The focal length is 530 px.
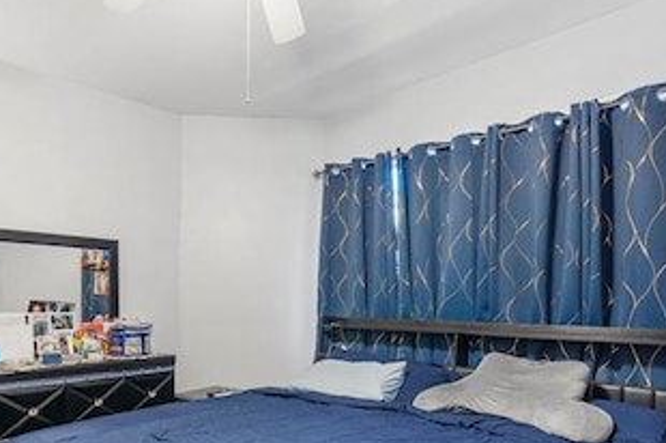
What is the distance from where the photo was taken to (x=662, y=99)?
8.93ft

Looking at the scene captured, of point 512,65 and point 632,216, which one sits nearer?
point 632,216

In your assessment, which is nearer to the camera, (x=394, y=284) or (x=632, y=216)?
(x=632, y=216)

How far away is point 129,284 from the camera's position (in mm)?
3624

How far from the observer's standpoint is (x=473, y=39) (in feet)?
10.3

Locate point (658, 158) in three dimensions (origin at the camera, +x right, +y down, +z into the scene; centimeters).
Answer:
(138, -24, 271)

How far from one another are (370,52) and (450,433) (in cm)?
206

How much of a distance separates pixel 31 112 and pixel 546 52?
2948 millimetres

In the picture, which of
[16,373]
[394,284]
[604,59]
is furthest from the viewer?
[394,284]

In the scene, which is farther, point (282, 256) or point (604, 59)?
point (282, 256)

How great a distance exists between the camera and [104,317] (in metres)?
3.35

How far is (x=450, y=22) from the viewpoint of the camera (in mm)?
2940

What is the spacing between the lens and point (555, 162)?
9.78 ft

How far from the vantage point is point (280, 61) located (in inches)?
127

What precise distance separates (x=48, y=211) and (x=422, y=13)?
2.42 metres

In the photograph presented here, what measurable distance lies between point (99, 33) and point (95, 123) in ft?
2.98

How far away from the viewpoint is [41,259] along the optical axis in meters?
3.13

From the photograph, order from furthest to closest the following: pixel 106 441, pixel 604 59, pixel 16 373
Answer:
pixel 604 59
pixel 16 373
pixel 106 441

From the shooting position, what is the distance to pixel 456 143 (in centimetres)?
334

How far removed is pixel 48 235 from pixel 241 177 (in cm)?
150

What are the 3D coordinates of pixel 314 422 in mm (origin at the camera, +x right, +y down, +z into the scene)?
(-93, 910, 2307)

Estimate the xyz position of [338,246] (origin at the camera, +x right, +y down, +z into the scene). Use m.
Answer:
(0.00, 0.20, 3.85)

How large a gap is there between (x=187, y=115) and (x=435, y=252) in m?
2.12
